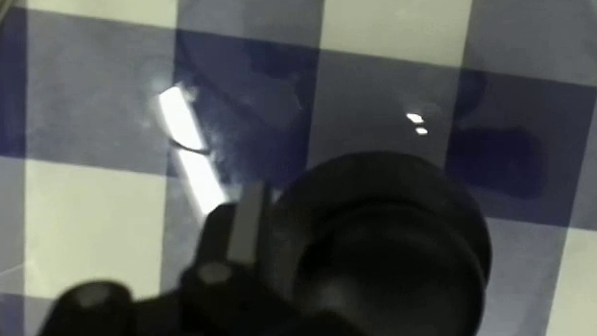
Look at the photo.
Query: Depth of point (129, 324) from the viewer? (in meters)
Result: It's roughly 0.107m from the lens.
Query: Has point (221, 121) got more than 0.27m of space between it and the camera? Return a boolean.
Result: False
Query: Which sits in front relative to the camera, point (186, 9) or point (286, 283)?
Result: The nearer one is point (286, 283).
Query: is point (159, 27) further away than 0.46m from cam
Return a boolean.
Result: False
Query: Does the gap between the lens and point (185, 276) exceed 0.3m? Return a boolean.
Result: False
